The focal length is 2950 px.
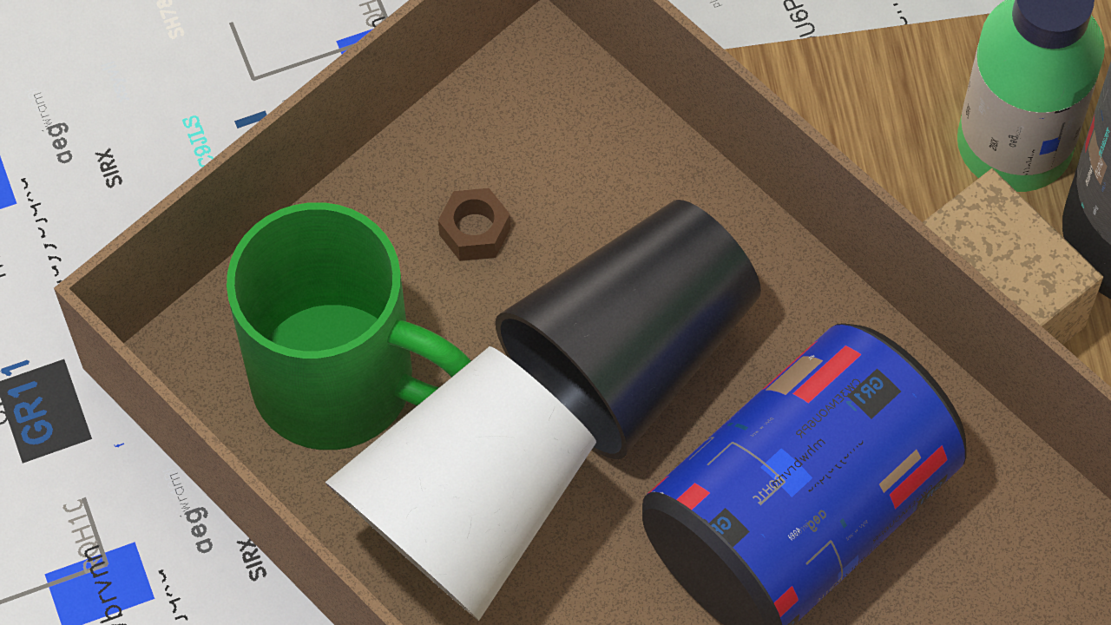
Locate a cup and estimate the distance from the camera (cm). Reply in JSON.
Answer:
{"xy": [469, 476], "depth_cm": 107.1}

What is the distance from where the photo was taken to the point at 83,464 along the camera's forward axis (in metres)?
1.180

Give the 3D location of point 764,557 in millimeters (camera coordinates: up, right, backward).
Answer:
(-90, 77, -1084)

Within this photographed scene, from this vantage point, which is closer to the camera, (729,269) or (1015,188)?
(729,269)

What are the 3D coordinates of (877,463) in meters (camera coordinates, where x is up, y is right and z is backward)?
(-0.056, 0.121, -1.102)

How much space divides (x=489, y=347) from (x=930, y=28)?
28.1 centimetres

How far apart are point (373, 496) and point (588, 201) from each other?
209 millimetres

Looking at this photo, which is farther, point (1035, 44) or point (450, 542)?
point (1035, 44)

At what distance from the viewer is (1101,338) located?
1.201 metres

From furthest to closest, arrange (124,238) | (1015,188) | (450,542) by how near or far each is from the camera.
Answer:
(1015,188)
(124,238)
(450,542)

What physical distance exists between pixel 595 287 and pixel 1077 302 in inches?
7.59

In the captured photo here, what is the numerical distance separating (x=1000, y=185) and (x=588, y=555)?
221 millimetres

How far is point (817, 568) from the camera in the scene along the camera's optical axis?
43.18 inches

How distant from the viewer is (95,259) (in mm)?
1136

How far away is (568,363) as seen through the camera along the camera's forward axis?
1185mm

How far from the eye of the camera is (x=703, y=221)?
115.1 centimetres

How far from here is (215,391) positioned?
3.905ft

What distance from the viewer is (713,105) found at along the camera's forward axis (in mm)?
1208
